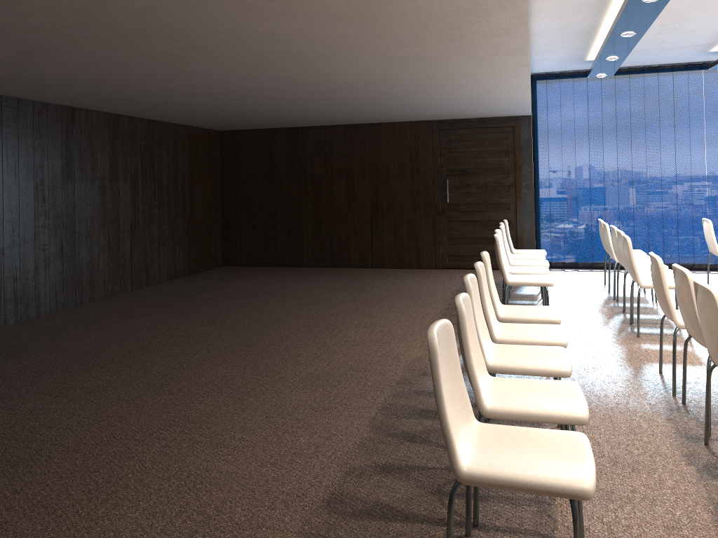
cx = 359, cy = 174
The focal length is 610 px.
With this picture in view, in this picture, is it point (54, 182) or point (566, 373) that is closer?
point (566, 373)

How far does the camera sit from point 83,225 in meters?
7.71

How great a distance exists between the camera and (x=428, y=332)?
7.09ft

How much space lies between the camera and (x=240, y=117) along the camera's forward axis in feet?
29.9

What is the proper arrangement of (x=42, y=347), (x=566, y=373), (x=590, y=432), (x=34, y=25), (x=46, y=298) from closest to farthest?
(x=566, y=373), (x=590, y=432), (x=34, y=25), (x=42, y=347), (x=46, y=298)

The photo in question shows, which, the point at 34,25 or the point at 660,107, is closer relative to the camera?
the point at 34,25

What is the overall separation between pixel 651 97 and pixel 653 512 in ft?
26.3

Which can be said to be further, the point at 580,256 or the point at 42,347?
the point at 580,256

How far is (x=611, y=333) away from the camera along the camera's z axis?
5.65 m

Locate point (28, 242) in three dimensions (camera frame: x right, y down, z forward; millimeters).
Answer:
(-3693, 766, 6864)

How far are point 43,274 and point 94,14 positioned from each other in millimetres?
4526

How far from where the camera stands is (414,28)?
4.13 metres

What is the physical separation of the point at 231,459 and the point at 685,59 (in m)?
8.63

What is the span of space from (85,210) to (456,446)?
22.5ft

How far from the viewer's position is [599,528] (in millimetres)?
2489

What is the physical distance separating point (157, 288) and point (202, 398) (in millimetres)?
5007

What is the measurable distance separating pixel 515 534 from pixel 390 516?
0.52m

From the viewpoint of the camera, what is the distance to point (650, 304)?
22.7 feet

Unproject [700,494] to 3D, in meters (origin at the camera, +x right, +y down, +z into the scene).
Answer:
(1.52, 1.43, 2.74)

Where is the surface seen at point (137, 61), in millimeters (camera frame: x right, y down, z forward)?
(-1806, -917, 5017)

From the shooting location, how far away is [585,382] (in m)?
4.30

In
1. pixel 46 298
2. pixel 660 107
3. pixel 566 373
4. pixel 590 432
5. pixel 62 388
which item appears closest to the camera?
pixel 566 373

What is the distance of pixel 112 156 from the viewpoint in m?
8.28
